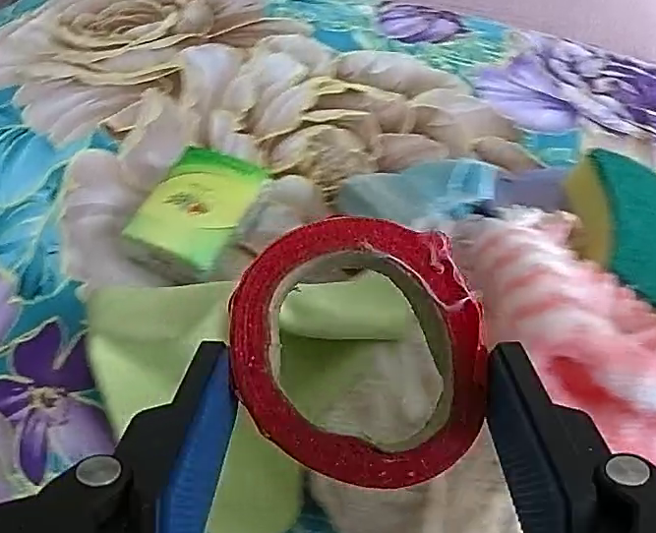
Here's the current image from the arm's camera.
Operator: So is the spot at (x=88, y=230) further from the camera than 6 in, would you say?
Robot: yes
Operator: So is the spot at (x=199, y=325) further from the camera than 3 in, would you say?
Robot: yes
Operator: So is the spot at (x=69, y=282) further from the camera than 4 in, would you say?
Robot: yes
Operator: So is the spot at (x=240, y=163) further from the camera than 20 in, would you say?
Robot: no
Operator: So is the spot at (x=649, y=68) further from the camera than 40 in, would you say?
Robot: no
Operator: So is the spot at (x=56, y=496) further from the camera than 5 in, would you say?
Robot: no
